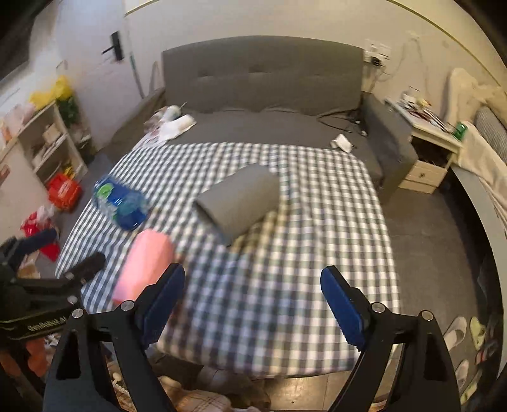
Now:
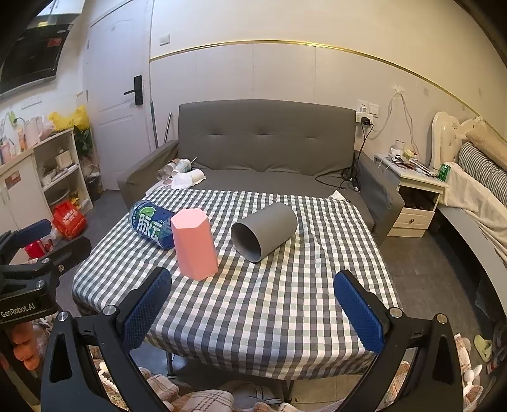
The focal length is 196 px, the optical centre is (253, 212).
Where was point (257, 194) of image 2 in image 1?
[239, 145]
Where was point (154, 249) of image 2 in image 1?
[119, 231]
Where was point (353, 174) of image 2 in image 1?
[361, 117]
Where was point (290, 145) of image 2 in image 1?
[288, 83]
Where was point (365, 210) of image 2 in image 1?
[373, 160]
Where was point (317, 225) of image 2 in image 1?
[310, 188]
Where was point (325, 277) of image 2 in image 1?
[312, 268]
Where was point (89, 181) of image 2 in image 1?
[81, 146]
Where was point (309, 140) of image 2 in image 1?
[310, 78]
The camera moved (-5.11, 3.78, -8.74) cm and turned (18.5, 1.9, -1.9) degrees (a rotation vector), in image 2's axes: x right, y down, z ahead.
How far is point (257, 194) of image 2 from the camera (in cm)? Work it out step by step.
Same point in image 1: (239, 145)
Lens distortion: small
Without the rotation = (239, 145) rotated by (-18.5, -1.9, 1.9) degrees = (234, 210)
Disparity in x = 234 − 257 = -23 px
Pixels from centre = 234 − 253 = -19 px
Depth = (focal length × move right − pixels from centre × move ahead) ÷ disparity = (196 × (-5.11) − (-19) × (-8.74)) ÷ (-23) = (-1001.56 − 166.06) ÷ (-23) = -1167.62 ÷ (-23) = 50.8 cm
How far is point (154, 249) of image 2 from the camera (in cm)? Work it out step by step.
Same point in image 1: (119, 231)
Lens distortion: too large to triangulate
Depth ≈ 33.2 cm
